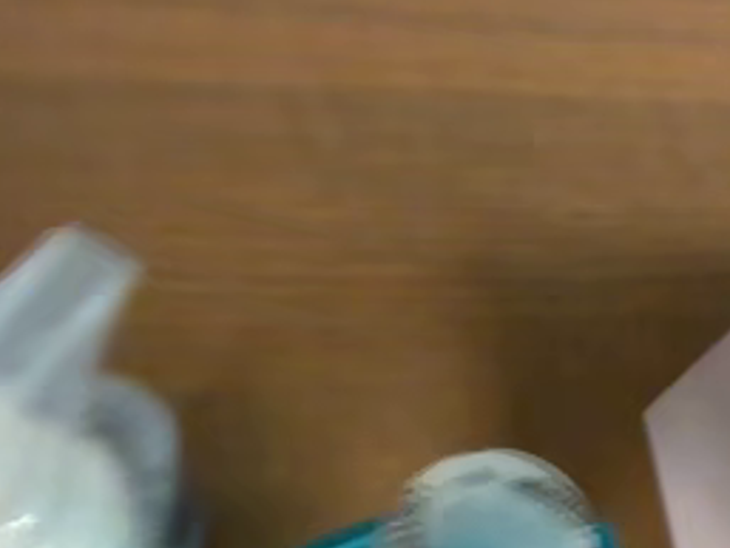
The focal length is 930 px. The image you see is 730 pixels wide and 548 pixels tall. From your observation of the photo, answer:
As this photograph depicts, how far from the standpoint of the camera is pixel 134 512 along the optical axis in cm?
19.6

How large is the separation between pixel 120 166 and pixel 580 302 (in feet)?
0.588

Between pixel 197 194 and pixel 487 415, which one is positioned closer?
pixel 487 415

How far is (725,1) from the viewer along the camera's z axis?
443 mm

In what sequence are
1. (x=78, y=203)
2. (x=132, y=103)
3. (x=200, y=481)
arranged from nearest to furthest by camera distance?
(x=200, y=481)
(x=78, y=203)
(x=132, y=103)

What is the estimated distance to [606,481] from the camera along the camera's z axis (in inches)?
12.56

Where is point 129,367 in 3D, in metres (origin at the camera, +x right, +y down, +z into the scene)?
(-0.077, 0.032, 0.327)

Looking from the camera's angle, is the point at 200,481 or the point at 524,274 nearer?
the point at 200,481

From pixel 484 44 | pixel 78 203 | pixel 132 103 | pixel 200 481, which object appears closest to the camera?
pixel 200 481

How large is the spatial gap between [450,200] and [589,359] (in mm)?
85

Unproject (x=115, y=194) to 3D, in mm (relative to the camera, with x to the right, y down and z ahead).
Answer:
(-88, -28, 360)

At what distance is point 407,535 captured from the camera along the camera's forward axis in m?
0.131

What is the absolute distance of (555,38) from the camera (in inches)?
16.51

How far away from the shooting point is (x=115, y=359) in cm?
32.9

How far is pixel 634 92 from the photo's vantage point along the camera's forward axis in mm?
409

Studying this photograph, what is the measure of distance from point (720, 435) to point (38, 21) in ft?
0.990

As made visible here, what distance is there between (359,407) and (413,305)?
1.79 inches

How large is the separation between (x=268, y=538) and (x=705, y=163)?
9.57 inches

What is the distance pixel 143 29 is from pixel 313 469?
195 millimetres

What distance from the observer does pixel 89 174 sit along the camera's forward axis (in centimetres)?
36.3

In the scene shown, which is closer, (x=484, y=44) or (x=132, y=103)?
(x=132, y=103)

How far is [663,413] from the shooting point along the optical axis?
31.5cm

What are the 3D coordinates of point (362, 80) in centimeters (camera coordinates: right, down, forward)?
(0.1, -7.9, 39.6)
